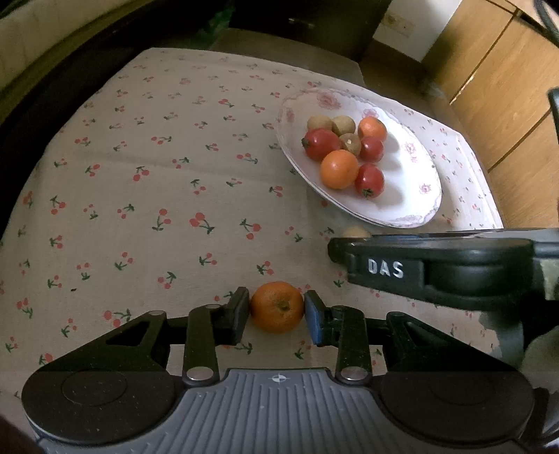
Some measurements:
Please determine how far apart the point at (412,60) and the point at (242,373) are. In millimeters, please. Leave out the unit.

1607

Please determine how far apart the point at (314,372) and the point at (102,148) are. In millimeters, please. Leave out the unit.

239

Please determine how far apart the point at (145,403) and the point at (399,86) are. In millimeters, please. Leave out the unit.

1414

